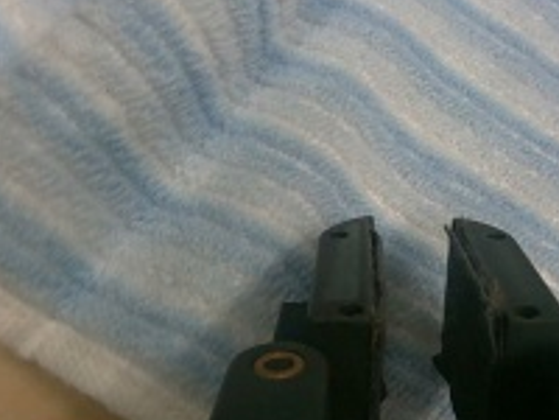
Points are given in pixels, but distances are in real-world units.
Could you work out the distance between the spot at pixel column 356, row 85 and the spot at pixel column 532, row 186? 47 millimeters
Calculate the distance from the spot at pixel column 216, row 37 to the spot at pixel column 6, row 203. 56 millimeters
Need depth of the spot at pixel column 532, row 186 from the camera. 136 millimeters
How far from the camera would you say the spot at pixel column 157, row 161 is? 133 millimeters
the depth at the spot at pixel column 252, row 161? 135 millimeters
What's the depth of the spot at pixel column 289, row 85 in this frame? 143 millimeters
